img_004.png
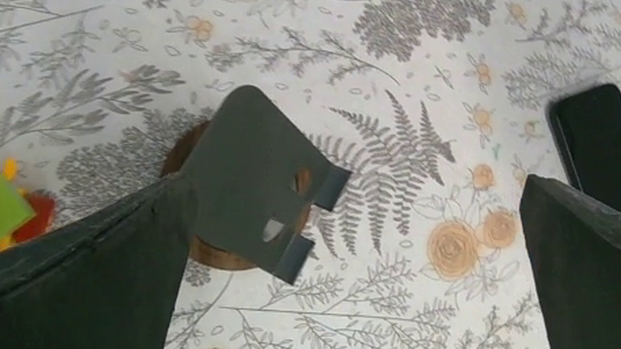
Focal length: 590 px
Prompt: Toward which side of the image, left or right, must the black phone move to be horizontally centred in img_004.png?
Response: left

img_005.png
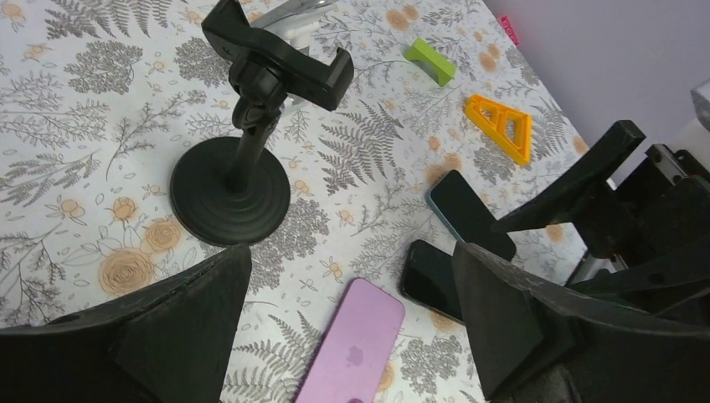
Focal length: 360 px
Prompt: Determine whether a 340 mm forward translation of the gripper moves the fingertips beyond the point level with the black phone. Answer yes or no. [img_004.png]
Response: yes

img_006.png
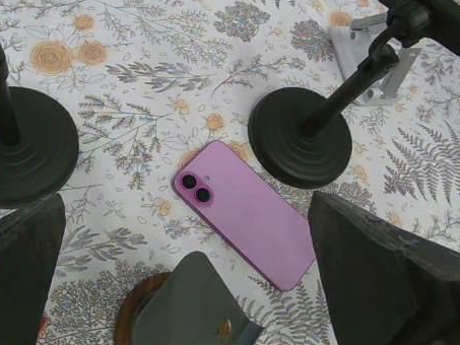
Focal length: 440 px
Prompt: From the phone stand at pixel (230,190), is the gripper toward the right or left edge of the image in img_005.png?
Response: right

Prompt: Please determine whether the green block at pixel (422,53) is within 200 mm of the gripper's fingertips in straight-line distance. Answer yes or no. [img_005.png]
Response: no

